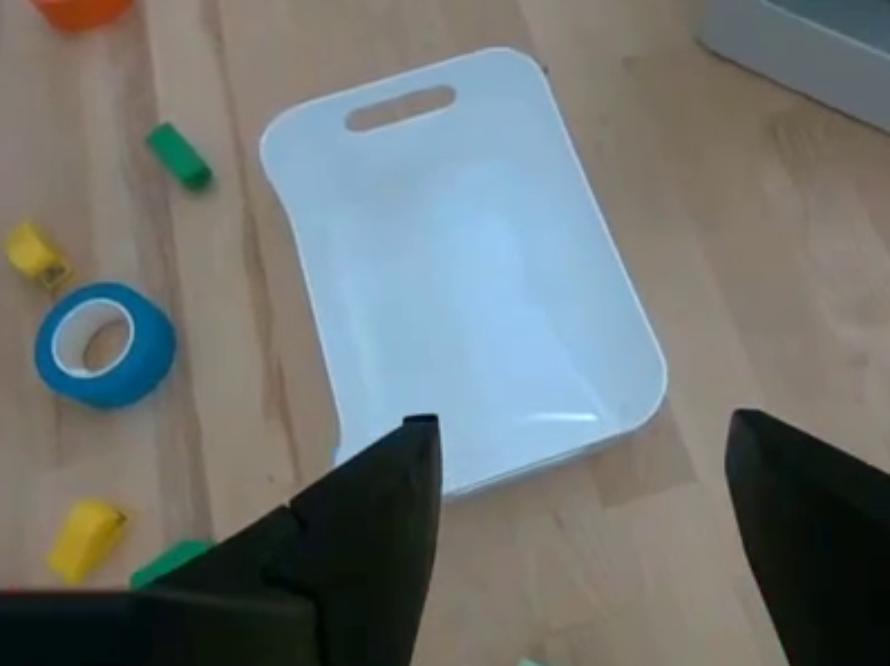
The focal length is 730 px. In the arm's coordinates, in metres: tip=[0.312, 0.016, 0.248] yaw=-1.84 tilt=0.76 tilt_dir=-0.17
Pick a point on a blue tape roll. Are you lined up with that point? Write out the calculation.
Blue tape roll: at (103, 302)
Where the gripper would land if lowered vertically: (586, 561)
Error right in the picture ~ -0.245 m
Error up in the picture ~ 0.126 m
Picture right, in the arm's axes = (cos(yaw), sin(yaw)) = (cos(-1.84), sin(-1.84)) = (-0.266, -0.964)
Picture up, in the arm's axes = (-sin(yaw), cos(yaw)) = (0.964, -0.266)
Move = error right * picture right + error up * picture up = -0.245 * (-0.266, -0.964) + 0.126 * (0.964, -0.266) = (0.187, 0.203) m
Goal = tip + move = (0.312, 0.016) + (0.187, 0.203) = (0.499, 0.219) m
Length of the move = sqrt(0.187**2 + 0.203**2) = 0.276 m
Lined up (within 0.02 m)? 0.276 >= 0.02, so no
